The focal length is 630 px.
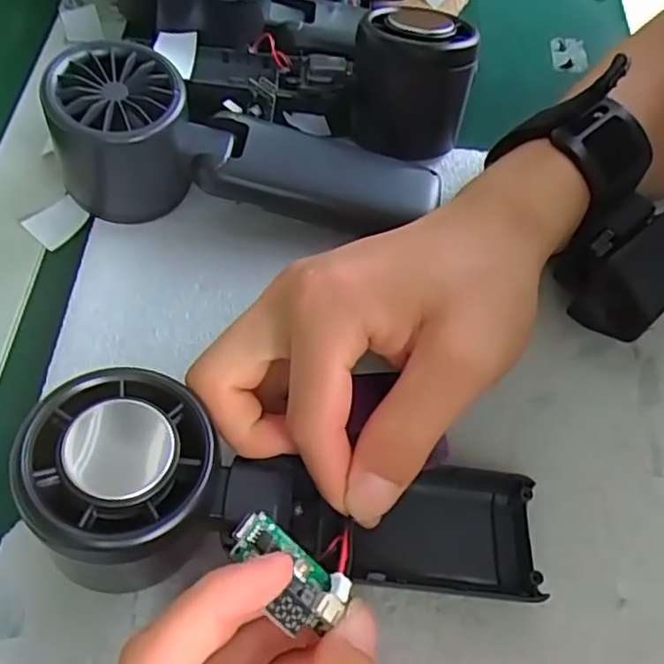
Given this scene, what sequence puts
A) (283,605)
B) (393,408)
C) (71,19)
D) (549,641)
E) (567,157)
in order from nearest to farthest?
(283,605)
(393,408)
(549,641)
(567,157)
(71,19)

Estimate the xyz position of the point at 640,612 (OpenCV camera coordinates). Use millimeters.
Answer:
(104, 95, 214)

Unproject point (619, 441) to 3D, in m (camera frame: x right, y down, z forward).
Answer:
(0.110, 0.042, 0.242)

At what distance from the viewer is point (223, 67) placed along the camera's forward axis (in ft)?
1.022

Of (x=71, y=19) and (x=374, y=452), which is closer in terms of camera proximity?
(x=374, y=452)

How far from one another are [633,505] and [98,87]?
25.6 cm

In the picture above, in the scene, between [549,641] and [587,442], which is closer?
[549,641]

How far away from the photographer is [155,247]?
0.920 ft

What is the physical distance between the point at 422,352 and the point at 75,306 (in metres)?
0.154

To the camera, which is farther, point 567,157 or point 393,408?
point 567,157

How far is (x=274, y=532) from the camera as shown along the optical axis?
0.176 metres

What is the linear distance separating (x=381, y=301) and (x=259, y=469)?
6.8 cm

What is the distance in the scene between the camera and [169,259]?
0.914ft

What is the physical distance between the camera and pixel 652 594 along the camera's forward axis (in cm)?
21.7

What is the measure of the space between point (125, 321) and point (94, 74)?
0.098 metres

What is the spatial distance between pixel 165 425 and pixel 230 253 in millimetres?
118

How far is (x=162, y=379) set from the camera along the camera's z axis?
0.193 metres

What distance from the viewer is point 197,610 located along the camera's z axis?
0.488 feet

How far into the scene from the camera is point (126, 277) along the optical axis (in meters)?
0.272

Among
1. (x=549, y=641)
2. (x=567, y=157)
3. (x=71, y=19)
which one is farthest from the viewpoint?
(x=71, y=19)

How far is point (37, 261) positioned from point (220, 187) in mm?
93

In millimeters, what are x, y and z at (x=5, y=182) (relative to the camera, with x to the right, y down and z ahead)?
(-155, -71, 300)

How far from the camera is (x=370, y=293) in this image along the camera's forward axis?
0.602 ft
